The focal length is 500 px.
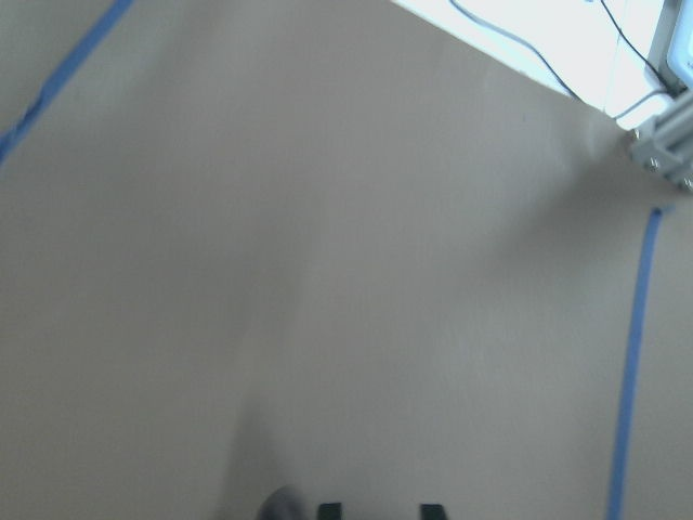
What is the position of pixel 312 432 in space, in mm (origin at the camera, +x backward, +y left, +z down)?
(-268, 18, 90)

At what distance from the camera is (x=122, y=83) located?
0.305 meters

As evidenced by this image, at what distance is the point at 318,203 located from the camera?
31.4cm

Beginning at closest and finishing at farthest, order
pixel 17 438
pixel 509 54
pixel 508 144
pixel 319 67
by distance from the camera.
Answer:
pixel 17 438, pixel 319 67, pixel 508 144, pixel 509 54

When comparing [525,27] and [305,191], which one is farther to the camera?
[525,27]

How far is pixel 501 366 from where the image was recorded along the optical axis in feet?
1.019

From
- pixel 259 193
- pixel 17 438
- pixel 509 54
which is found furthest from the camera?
pixel 509 54

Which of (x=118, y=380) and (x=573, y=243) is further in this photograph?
(x=573, y=243)

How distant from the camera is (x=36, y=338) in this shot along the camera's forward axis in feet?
0.815

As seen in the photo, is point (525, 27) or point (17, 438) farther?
point (525, 27)

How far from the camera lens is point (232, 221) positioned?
29.5 centimetres

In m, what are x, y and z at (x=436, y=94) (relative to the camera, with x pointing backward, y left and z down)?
(-0.368, -0.066, -0.123)

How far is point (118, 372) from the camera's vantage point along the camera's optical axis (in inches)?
9.97

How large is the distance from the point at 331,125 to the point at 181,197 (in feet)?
0.362

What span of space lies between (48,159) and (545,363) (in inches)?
12.52

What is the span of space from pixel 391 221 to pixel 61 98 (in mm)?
209

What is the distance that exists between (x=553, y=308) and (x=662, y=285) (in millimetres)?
98

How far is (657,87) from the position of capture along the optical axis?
59.8 centimetres

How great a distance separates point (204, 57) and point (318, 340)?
19.7 cm

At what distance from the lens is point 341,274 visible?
0.992 feet

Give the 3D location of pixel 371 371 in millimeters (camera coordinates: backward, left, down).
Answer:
(-288, -14, 62)

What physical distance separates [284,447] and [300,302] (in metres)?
0.079

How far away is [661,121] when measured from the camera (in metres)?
0.374
